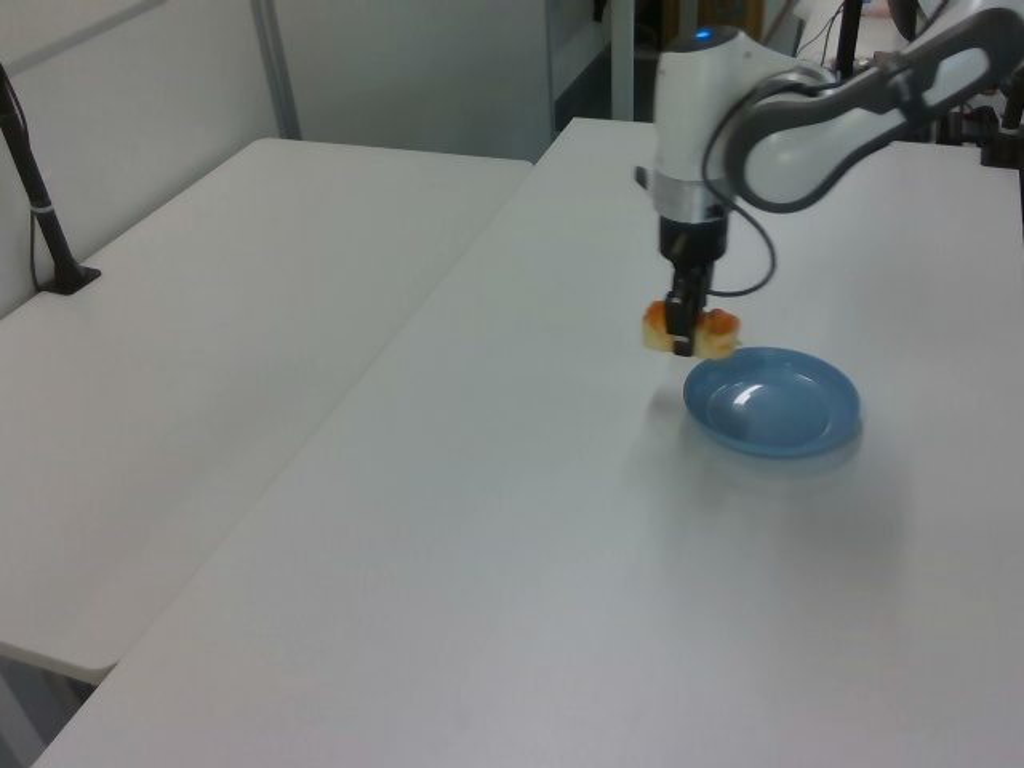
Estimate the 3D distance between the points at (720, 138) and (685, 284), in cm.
16.7
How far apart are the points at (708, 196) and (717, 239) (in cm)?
6.0
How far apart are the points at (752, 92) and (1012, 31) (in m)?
0.226
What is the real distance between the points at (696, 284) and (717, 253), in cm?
4.7
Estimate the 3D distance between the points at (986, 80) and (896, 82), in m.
0.070
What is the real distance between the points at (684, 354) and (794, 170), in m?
0.310
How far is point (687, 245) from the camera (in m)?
1.024
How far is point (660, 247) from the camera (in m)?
1.055
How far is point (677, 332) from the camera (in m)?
1.076
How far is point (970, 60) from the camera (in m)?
0.786
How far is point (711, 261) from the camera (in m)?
1.037
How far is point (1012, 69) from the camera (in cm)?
79.2
